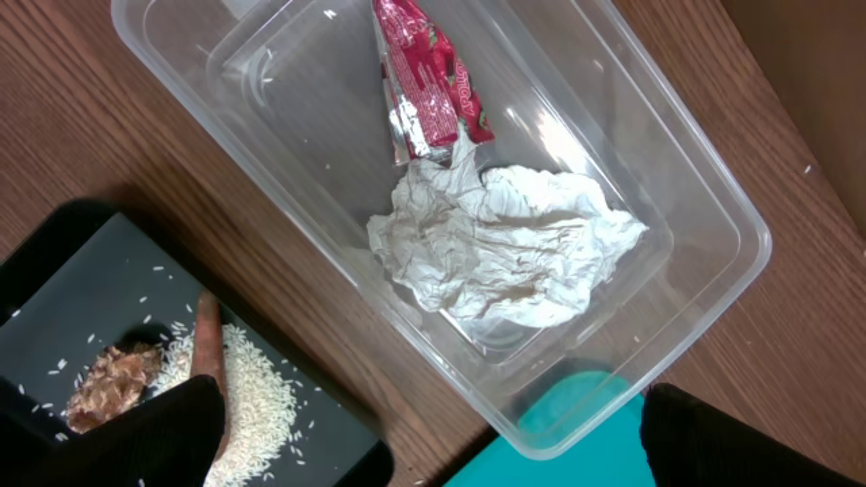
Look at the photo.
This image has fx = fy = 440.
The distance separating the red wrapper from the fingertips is 21.7 centimeters.
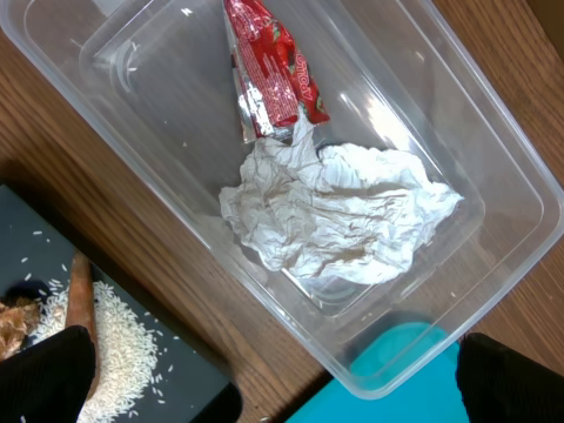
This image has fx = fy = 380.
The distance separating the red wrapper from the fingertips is 21.5 centimeters.
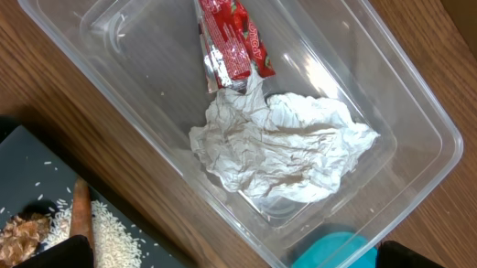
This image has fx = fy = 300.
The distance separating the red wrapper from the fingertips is 21.6 centimeters.
